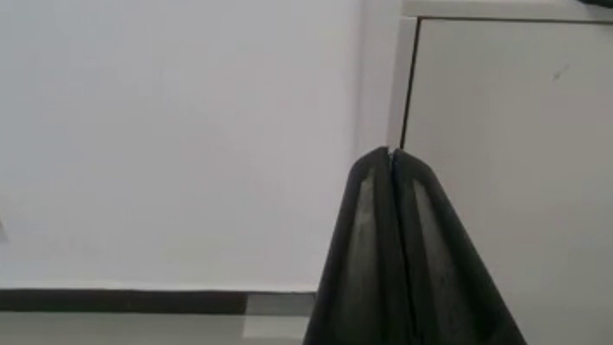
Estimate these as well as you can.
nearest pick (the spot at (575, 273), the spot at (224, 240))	The spot at (575, 273).
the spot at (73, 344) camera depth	37.9 inches.
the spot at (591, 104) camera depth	12.7 inches.
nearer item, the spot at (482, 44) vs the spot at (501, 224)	The spot at (482, 44).
